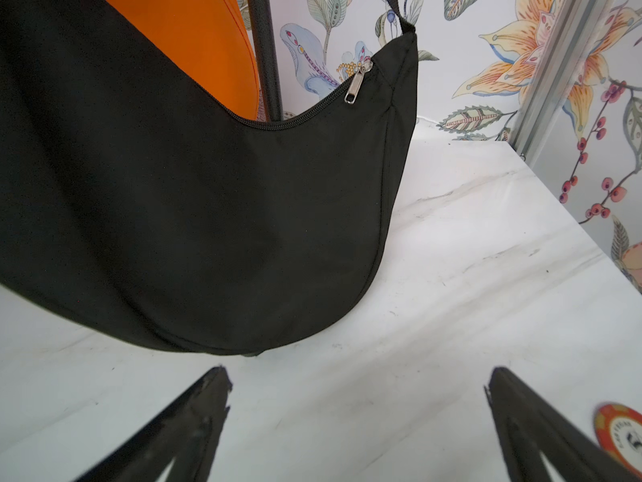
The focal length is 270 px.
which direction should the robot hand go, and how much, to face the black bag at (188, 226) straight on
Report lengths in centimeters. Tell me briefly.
Approximately 8.6 cm to the left and 2.9 cm up.
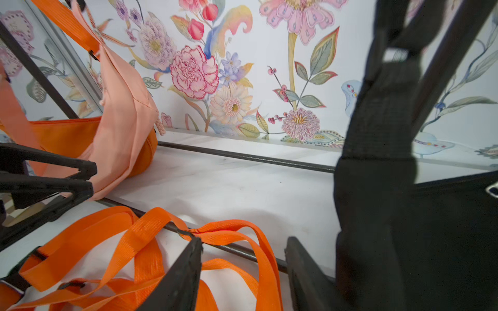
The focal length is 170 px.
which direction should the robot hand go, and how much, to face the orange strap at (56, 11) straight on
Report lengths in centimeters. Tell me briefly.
Approximately 28.5 cm to the left and 14.5 cm up.
